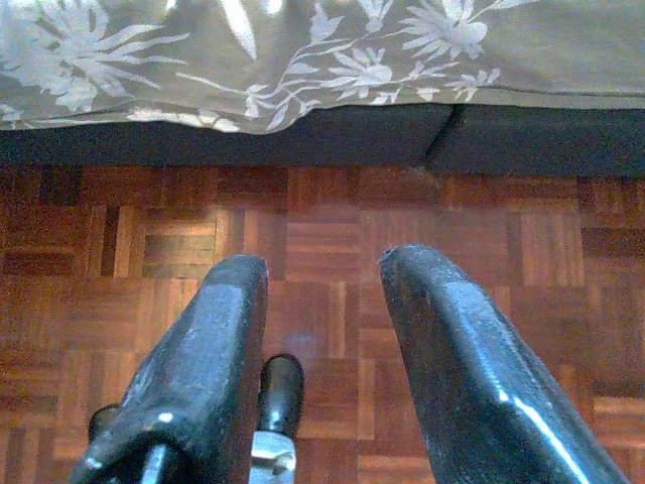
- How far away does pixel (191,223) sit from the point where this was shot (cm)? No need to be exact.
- I'd say 74 centimeters.
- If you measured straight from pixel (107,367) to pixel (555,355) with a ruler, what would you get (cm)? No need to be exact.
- It's about 80 centimeters.
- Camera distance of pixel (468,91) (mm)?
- About 505 millimeters from the camera.
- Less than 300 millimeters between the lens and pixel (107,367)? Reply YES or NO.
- NO
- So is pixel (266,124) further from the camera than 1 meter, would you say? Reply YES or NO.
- NO
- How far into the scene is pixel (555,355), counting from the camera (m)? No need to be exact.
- Estimated at 0.73 meters.
